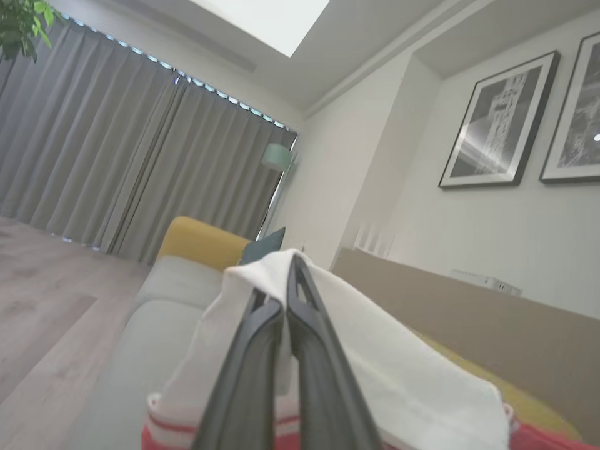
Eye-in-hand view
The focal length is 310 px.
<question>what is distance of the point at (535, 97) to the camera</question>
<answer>1.33 metres</answer>
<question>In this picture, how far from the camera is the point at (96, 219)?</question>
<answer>3.01 metres</answer>
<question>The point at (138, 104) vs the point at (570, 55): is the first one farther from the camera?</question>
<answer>yes</answer>
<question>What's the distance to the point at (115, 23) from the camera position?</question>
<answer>3.00 metres</answer>
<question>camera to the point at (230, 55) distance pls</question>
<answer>3.20 metres</answer>
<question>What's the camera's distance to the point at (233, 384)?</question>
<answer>0.06 metres</answer>
